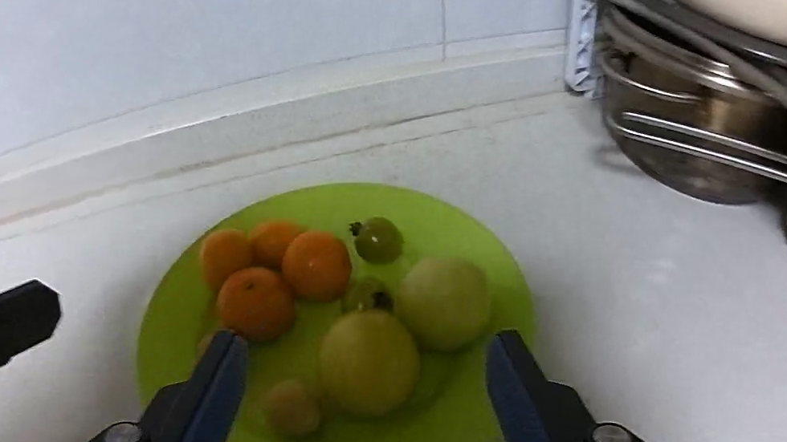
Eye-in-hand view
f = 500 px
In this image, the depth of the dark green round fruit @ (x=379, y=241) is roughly 30 centimetres.
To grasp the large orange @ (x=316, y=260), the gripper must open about 4 centimetres.
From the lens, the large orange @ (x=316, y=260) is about 27 centimetres away.
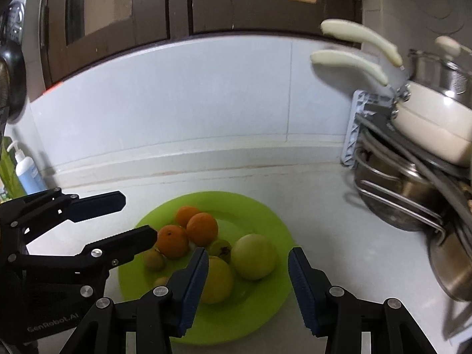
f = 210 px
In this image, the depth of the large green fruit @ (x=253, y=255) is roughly 20 centimetres.
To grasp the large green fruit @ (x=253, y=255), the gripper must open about 5 centimetres.
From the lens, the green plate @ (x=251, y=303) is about 19 centimetres away.
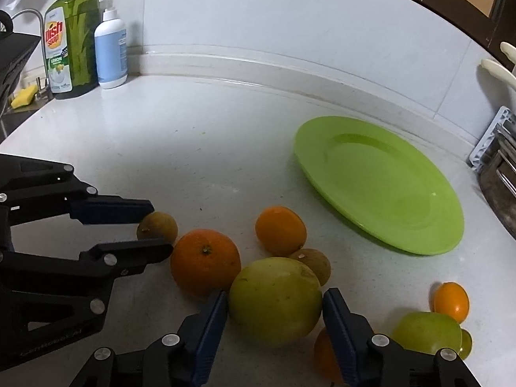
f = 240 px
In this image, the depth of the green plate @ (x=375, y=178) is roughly 25 centimetres.
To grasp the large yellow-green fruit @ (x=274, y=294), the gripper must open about 4 centimetres.
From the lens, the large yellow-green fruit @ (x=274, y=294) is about 10 centimetres away.
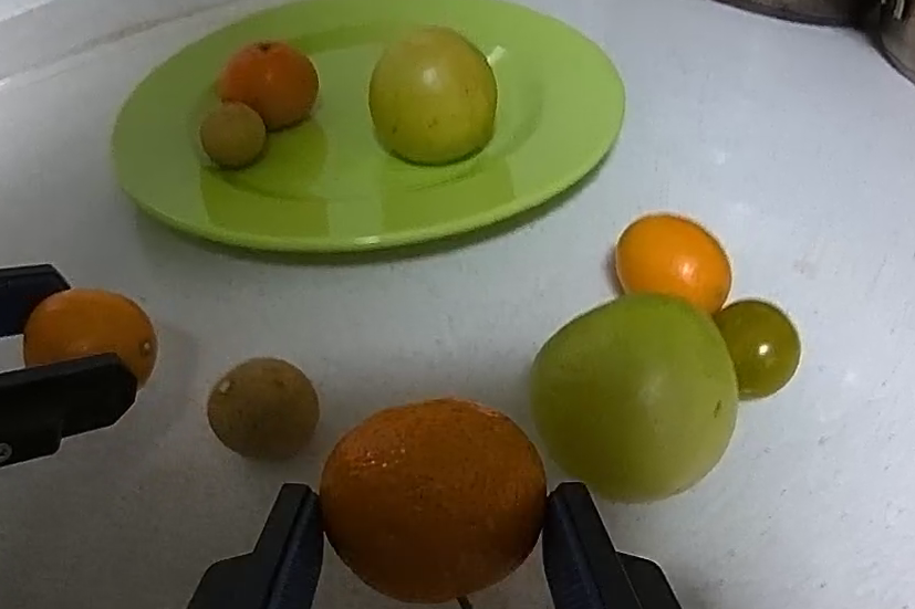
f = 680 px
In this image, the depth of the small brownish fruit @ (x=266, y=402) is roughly 16 centimetres.
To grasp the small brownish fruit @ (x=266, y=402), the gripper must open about 3 centimetres.
